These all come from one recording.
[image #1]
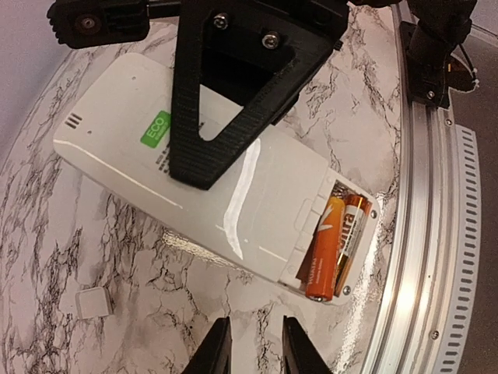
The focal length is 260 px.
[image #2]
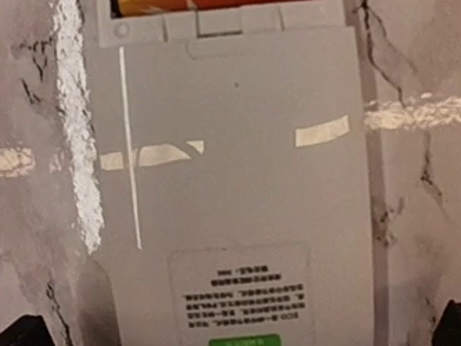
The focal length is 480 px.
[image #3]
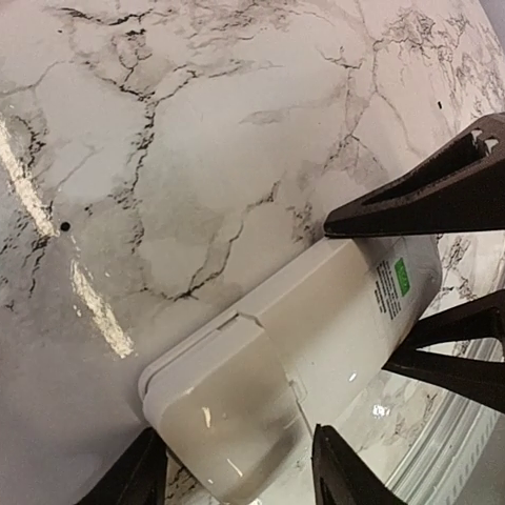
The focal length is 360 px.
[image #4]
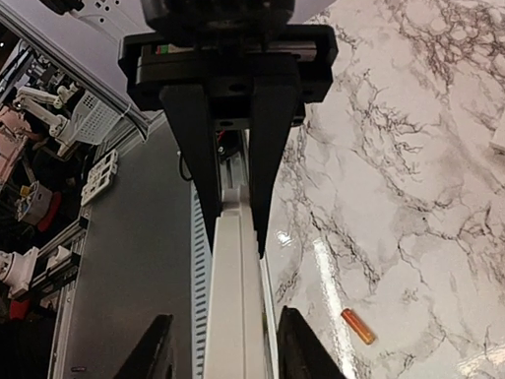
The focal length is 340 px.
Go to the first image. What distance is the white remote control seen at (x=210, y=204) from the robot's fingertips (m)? 0.052 m
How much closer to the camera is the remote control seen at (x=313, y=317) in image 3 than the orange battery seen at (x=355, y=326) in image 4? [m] 0.171 m
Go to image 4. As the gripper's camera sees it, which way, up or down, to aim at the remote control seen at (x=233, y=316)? up
